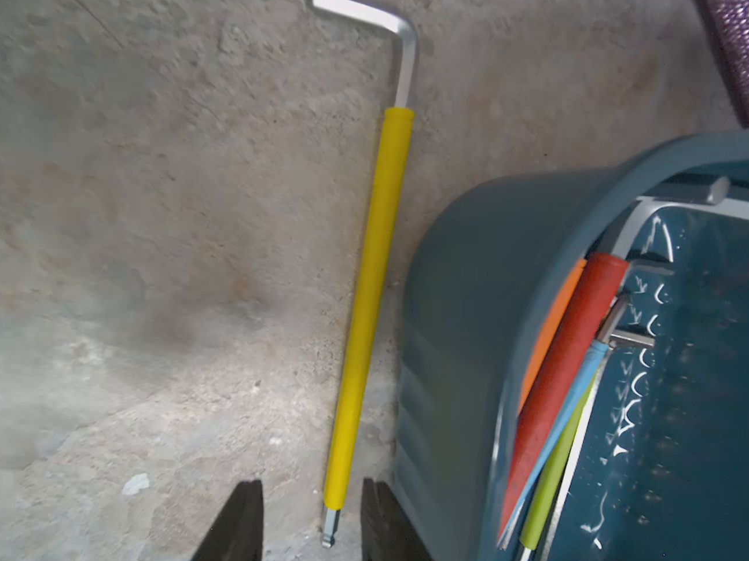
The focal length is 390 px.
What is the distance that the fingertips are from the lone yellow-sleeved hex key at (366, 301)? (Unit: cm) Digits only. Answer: 6
